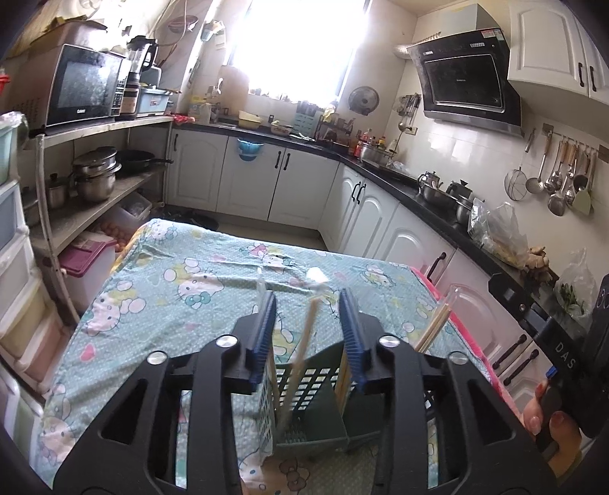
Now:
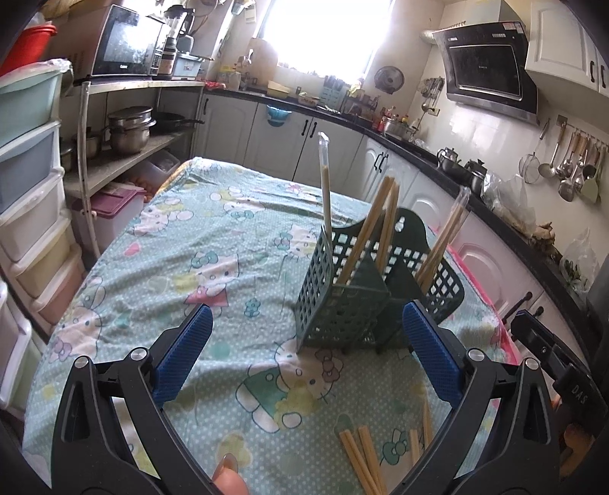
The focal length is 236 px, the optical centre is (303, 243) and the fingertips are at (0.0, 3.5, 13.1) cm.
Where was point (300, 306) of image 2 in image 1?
[262, 416]
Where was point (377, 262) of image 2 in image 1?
[336, 391]
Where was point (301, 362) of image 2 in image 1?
[264, 477]
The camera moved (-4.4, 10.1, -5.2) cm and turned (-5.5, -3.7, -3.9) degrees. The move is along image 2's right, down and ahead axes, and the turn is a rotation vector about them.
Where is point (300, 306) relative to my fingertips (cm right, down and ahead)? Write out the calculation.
Match in image 1: (262, 416)
Lens distortion: too large to triangulate
Depth ≈ 27.2 cm
Right of the camera ≈ -0.4 cm
Down from the camera ≈ 7.5 cm
From the fingertips = (right, down, depth) - fingertips = (-0.4, 7.5, 27.2) - (0.0, 3.5, 13.1) = (-0.4, 4.0, 14.1) cm
Between the fingers? no
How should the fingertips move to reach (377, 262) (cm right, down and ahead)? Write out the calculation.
Match in image 1: (336, 391)
Lens distortion: too large to triangulate
Depth ≈ 24.5 cm
Right of the camera ≈ 7.9 cm
Down from the camera ≈ 2.1 cm
From the fingertips = (right, down, depth) - fingertips = (7.9, 2.1, 24.5) - (0.0, 3.5, 13.1) = (7.9, -1.4, 11.4) cm
Between the fingers? no
